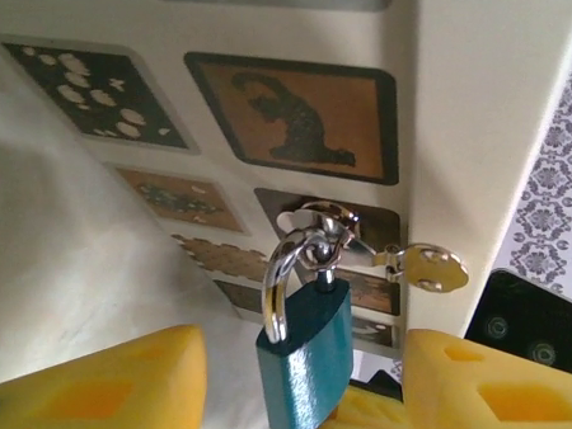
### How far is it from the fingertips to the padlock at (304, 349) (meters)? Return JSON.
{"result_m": 0.004}

